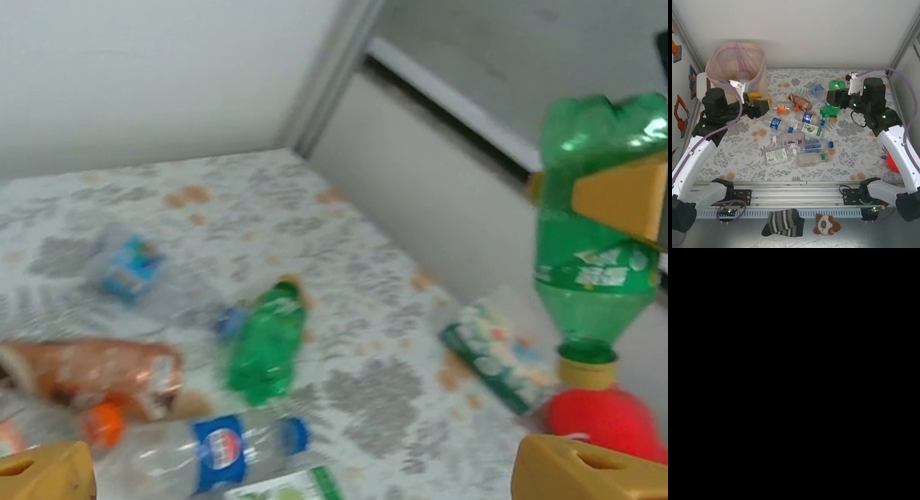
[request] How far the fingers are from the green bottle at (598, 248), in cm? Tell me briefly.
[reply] Straight-line range from the fingertips to the green bottle at (598, 248): 24.1 centimeters.
